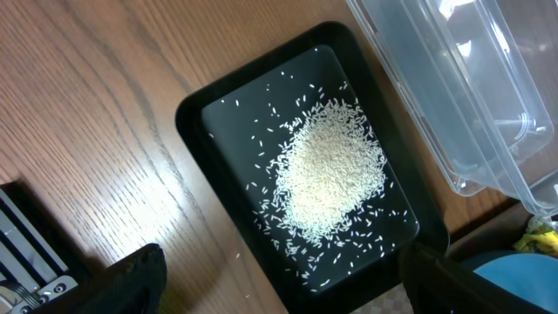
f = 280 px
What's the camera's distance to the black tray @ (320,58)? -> 29.8 cm
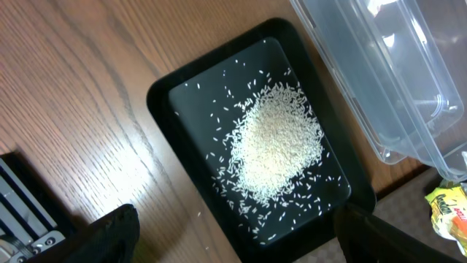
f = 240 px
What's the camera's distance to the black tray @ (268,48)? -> 30.0 cm
